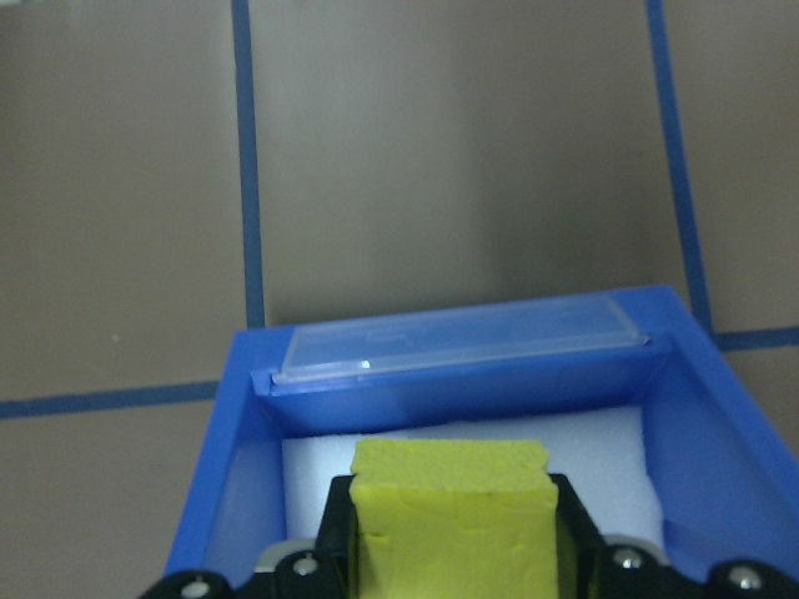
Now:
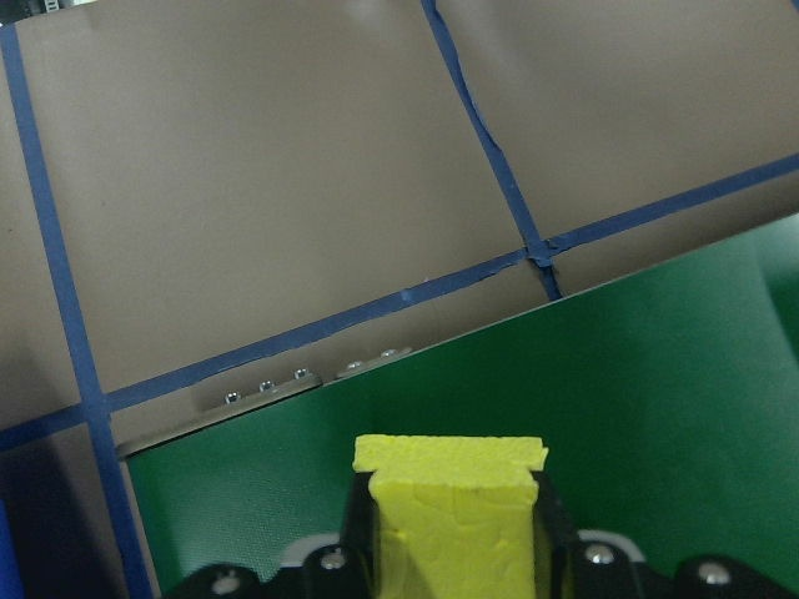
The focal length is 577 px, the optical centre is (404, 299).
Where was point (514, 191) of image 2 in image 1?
out of view
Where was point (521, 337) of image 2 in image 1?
out of view
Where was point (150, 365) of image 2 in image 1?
[749, 314]
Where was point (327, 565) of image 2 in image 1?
on the gripper
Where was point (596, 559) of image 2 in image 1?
on the gripper
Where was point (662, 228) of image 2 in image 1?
out of view
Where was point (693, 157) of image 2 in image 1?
out of view
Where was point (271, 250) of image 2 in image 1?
out of view
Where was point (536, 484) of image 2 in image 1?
on the gripper
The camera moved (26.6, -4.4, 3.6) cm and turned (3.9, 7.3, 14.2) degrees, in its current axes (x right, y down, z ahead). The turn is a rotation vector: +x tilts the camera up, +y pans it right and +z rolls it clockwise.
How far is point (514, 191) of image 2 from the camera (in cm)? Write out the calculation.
Same point in image 1: out of view, so can't triangulate
Estimated depth ≈ 31.7 cm
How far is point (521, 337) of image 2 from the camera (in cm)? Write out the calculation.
Same point in image 1: out of view, so can't triangulate
Estimated depth ≈ 22.7 cm
